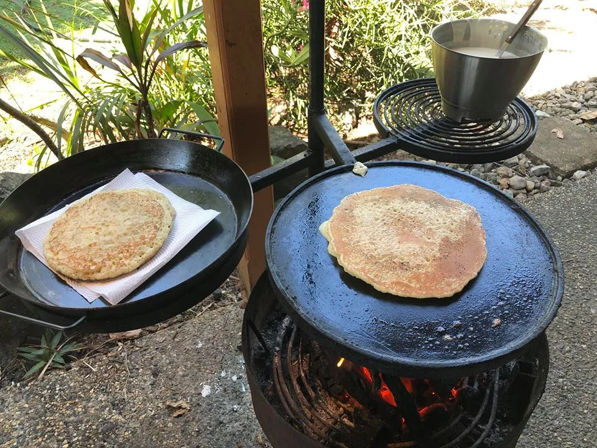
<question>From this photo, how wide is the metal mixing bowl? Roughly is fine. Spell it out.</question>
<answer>twenty centimetres</answer>
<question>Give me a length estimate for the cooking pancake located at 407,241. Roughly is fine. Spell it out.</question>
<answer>twenty-five centimetres</answer>
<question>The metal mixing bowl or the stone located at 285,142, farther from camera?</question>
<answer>the stone</answer>
